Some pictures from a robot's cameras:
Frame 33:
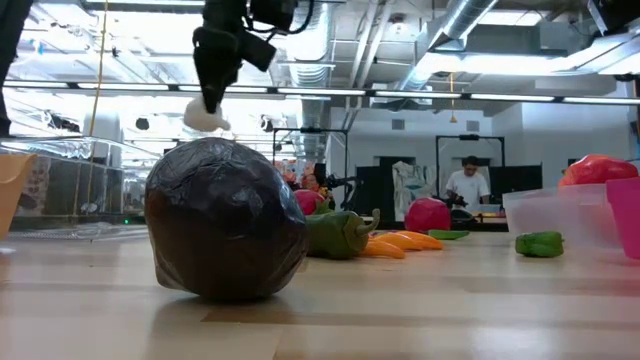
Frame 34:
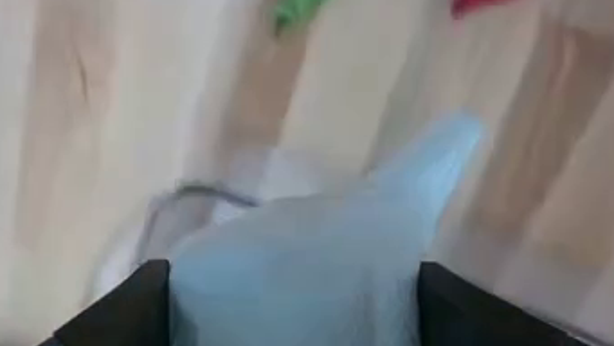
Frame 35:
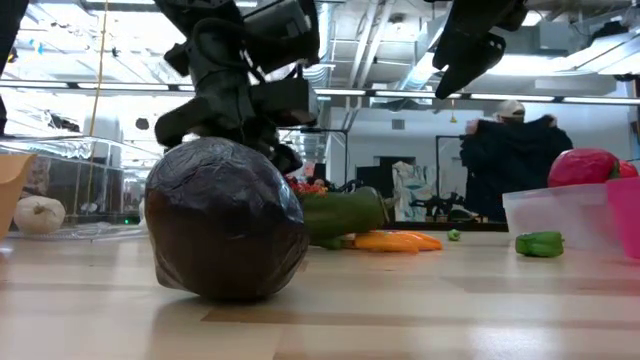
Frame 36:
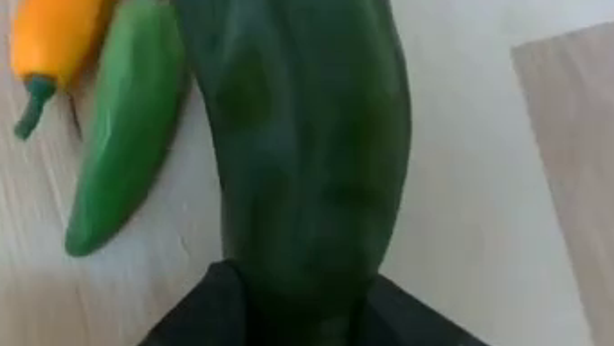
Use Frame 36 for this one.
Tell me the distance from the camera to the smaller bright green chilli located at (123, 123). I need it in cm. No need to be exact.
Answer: approx. 11 cm
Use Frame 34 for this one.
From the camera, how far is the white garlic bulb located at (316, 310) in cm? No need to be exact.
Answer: approx. 10 cm
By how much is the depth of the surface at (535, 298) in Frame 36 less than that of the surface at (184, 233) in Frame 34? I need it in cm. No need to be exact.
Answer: 18 cm
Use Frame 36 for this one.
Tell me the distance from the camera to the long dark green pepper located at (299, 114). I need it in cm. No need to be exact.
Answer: approx. 8 cm
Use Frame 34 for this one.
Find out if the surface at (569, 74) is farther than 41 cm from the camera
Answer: no
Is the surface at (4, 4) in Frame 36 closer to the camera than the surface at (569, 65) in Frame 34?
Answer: yes
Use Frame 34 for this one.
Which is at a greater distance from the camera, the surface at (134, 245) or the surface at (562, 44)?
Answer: the surface at (134, 245)
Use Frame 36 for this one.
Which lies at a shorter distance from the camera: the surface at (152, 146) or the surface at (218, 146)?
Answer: the surface at (218, 146)
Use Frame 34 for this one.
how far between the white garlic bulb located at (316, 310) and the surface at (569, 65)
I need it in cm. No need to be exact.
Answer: approx. 22 cm
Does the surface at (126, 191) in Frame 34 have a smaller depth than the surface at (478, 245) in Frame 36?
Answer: no
